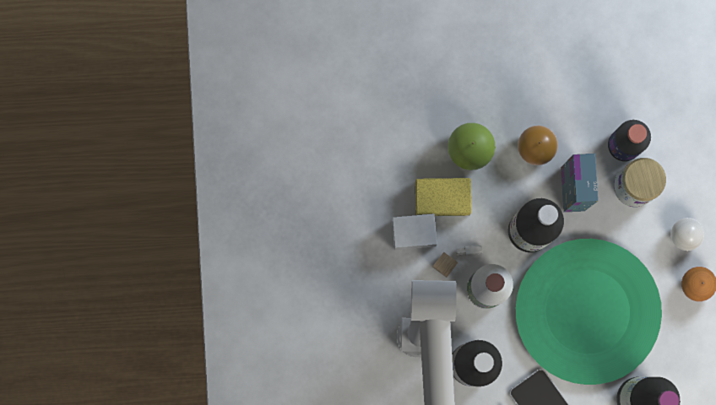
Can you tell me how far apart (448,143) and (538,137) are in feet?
0.504

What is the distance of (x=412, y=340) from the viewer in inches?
111.96

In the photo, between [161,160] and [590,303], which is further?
[161,160]

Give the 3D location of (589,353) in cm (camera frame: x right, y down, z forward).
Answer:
(40.0, 26.0, 302.0)

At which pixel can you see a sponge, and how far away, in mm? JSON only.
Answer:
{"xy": [443, 197], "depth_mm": 3013}

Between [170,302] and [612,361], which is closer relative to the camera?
[612,361]

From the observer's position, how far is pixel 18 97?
153.26 inches

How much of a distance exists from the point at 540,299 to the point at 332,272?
1.193 ft

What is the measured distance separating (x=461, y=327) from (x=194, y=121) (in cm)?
58.9

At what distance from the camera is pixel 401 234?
299.6 centimetres

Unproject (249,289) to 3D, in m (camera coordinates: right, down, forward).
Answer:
(-0.188, 0.152, 3.035)

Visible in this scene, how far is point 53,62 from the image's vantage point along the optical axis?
3901mm

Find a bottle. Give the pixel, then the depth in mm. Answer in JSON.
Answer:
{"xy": [535, 225], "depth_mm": 2813}

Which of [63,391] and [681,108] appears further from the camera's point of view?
[63,391]

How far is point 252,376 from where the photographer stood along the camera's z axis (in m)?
3.020

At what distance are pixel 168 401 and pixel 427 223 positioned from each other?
1.061m

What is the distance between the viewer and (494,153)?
3.015 m

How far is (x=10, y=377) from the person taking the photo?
383.0 centimetres

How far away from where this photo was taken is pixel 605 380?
300.4cm
